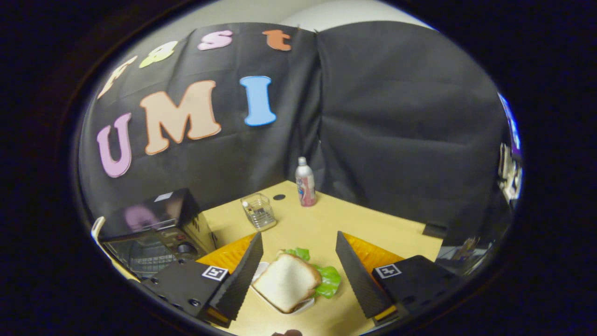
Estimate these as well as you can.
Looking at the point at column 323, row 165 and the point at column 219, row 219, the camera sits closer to the point at column 219, row 219.
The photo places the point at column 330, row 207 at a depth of fifty centimetres.
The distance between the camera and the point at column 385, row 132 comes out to sixty-six centimetres.
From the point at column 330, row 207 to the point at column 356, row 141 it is fifty-one centimetres.
